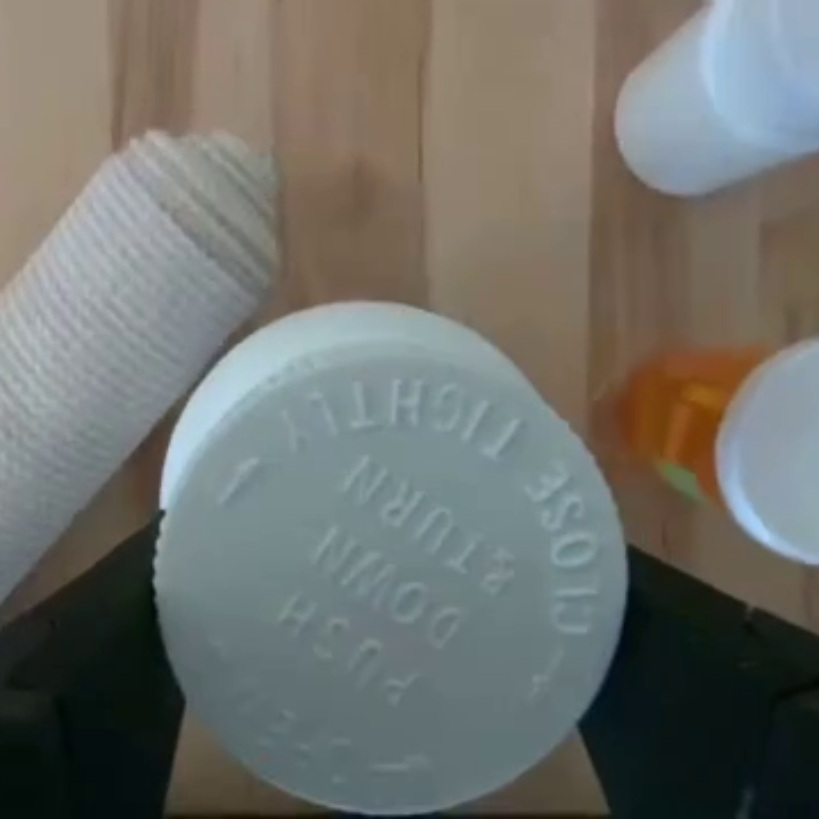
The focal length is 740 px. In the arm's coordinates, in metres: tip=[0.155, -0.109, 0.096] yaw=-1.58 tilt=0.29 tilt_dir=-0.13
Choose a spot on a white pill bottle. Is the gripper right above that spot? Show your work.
White pill bottle: pixel (390, 558)
Spot straight below the gripper: (370, 545)
Gap right in the picture ≈ -0.001 m
Gap up in the picture ≈ 0.007 m
Picture right, in the arm's axes = (cos(yaw), sin(yaw)) = (cos(-1.58), sin(-1.58)) = (-0.009, -1.000)
Picture up, in the arm's axes = (-sin(yaw), cos(yaw)) = (1.000, -0.009)
Move = gap right × picture right + gap up × picture up = -0.001 × (-0.009, -1.000) + 0.007 × (1.000, -0.009) = (0.007, 0.001) m
Target = tip + move = (0.155, -0.109) + (0.007, 0.001) = (0.162, -0.108) m
Length of the move = √(0.007² + 0.001²) = 0.007 m
Lined up (within 0.02 m)? 0.007 < 0.02, so yes
